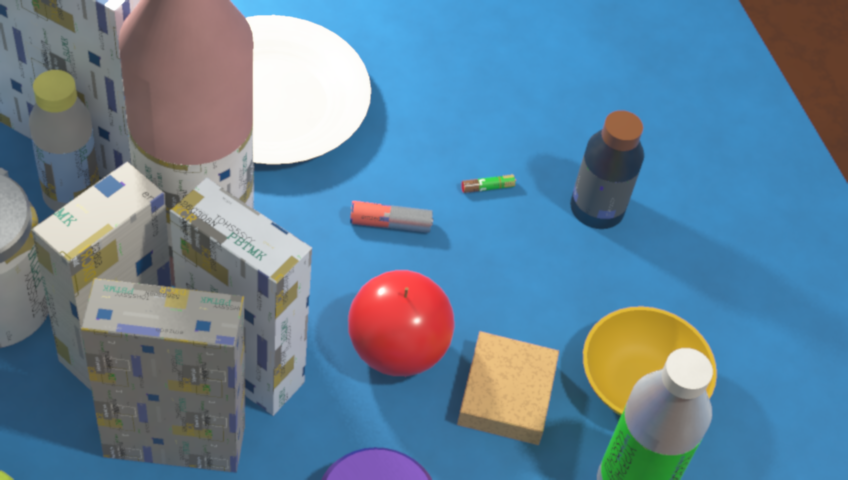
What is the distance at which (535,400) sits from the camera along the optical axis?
1066mm

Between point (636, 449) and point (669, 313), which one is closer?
point (636, 449)

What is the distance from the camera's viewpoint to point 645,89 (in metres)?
1.286

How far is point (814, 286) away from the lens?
1178 mm

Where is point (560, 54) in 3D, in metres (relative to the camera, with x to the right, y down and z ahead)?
(0.123, -0.167, 1.301)

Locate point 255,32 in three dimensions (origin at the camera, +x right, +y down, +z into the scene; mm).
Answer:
(-146, -180, 1260)

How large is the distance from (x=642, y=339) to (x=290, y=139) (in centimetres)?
33.5

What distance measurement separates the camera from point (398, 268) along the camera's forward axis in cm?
114.8

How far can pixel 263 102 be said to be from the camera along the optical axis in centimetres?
122.9

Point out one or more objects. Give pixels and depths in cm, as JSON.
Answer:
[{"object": "box", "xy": [509, 388], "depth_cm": 106.9}]

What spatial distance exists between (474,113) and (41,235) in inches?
17.42

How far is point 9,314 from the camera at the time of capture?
1038mm

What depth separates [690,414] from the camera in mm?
939

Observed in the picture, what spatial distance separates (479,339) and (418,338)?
0.069m

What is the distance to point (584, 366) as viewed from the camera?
107.6 centimetres

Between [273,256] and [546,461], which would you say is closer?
[273,256]

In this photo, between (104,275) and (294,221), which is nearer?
(104,275)

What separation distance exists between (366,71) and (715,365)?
38.9cm
